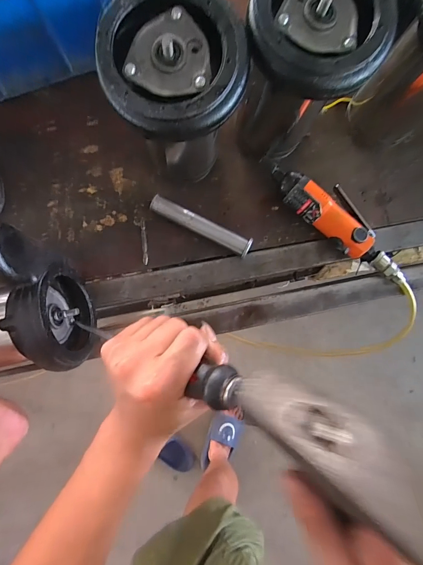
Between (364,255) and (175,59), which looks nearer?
(175,59)

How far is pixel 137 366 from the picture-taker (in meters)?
0.209

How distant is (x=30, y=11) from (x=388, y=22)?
1.171ft

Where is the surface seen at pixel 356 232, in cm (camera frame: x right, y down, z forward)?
(18.2, -6.3, 38.1)

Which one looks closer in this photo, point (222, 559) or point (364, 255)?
point (364, 255)

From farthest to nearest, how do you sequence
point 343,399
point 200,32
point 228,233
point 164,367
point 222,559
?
point 343,399, point 222,559, point 228,233, point 200,32, point 164,367

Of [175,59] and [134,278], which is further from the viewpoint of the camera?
[134,278]

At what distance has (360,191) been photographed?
427 millimetres

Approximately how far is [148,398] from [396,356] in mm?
1297

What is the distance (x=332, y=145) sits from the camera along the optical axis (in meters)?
0.428

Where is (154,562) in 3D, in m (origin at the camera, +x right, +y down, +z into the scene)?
(-0.087, 0.428, 0.463)

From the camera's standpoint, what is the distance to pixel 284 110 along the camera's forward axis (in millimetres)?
331

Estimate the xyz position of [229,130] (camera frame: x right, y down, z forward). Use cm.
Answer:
(2.5, -21.0, 41.9)

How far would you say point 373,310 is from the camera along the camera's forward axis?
1401 mm

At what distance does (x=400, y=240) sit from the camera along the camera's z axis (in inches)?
16.57

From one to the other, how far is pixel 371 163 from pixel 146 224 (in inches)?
13.01

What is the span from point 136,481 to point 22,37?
18.95 inches

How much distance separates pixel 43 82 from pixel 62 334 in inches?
13.40

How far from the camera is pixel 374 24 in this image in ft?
0.789

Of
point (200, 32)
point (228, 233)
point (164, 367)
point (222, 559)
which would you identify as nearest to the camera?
point (164, 367)

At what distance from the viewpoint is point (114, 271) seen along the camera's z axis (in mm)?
406

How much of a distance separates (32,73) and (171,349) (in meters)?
0.422

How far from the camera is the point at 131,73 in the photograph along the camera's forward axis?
0.240m
